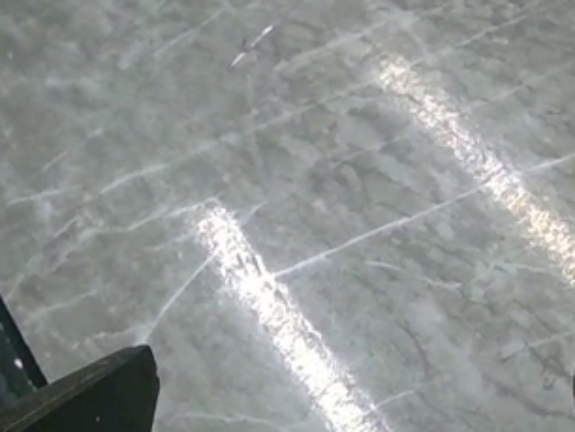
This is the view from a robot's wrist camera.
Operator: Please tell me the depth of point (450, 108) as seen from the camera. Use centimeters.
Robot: 34.5 centimeters
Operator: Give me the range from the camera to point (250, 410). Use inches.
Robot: 13.4 inches
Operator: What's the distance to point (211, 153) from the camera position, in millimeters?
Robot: 396 millimeters
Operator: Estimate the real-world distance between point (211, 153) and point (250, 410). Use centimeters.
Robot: 13.5 centimeters
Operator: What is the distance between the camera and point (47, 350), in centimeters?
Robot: 40.2 centimeters
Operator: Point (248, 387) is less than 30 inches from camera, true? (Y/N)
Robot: Y
